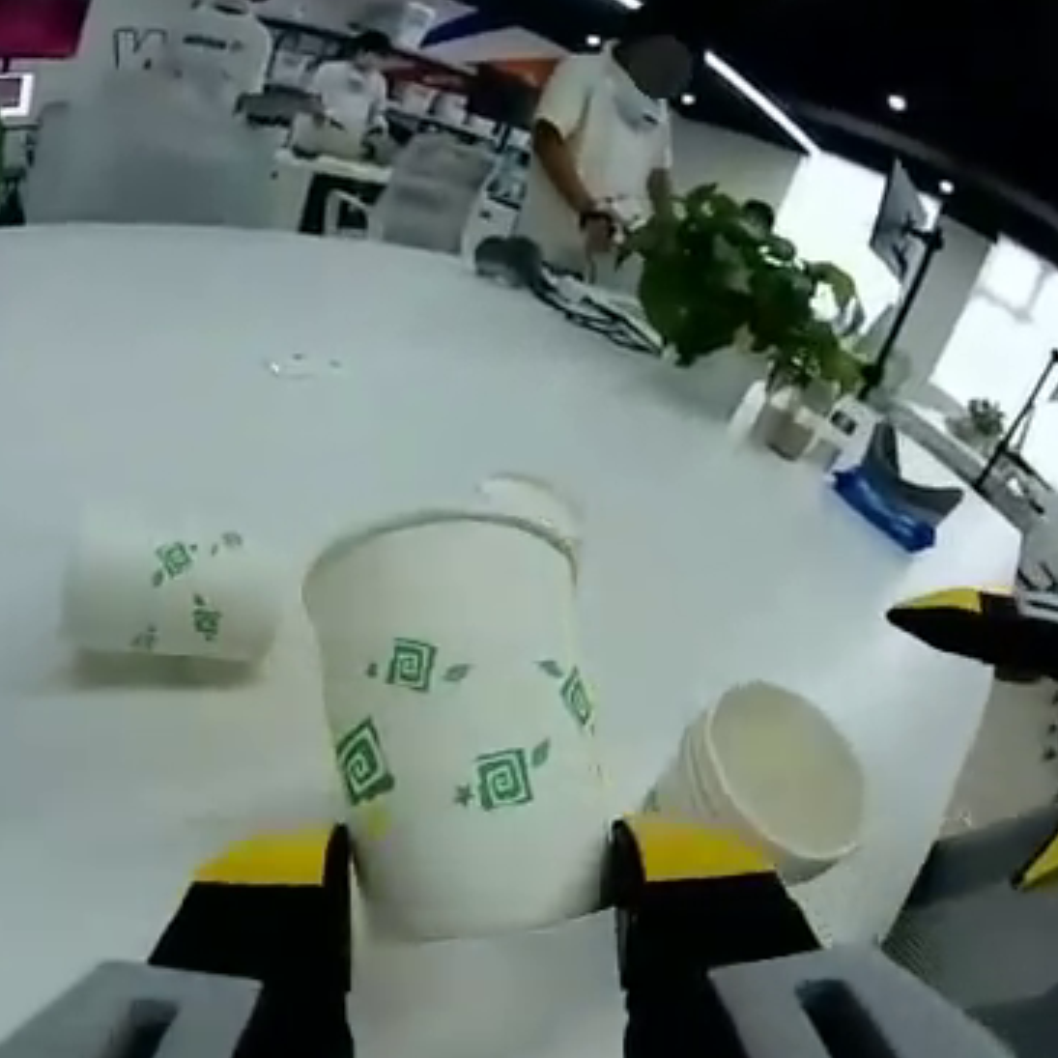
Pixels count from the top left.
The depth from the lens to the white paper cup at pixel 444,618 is 0.113 m.
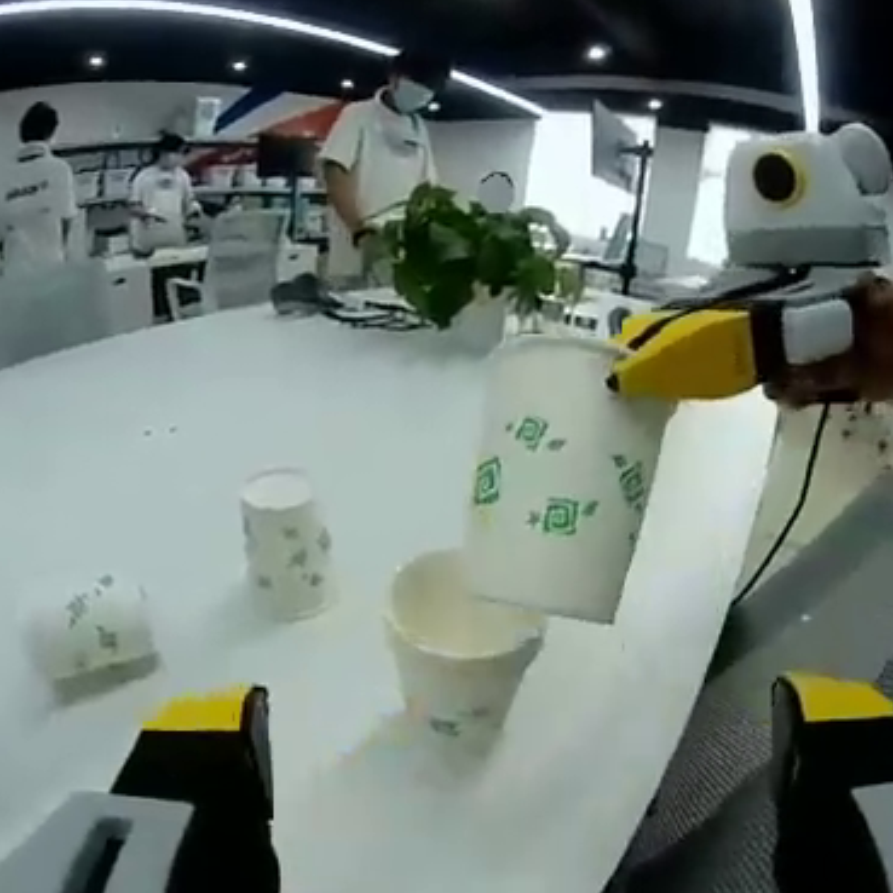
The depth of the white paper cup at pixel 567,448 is 0.153 m.
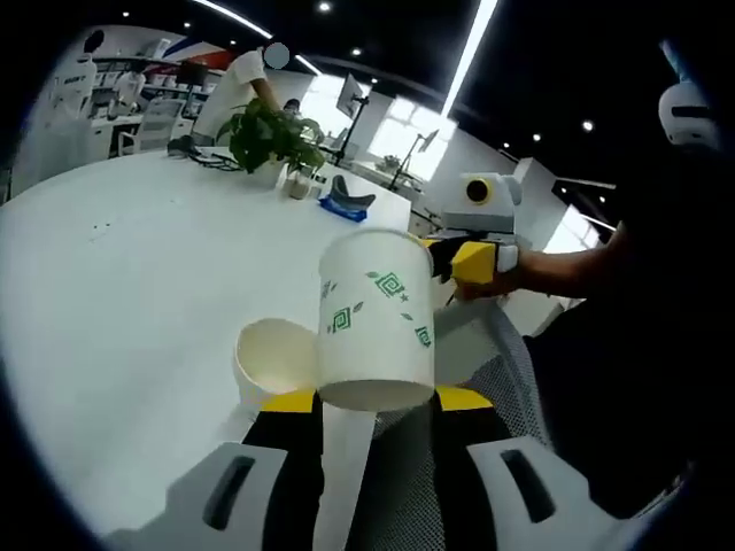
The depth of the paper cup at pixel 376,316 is 0.092 m.
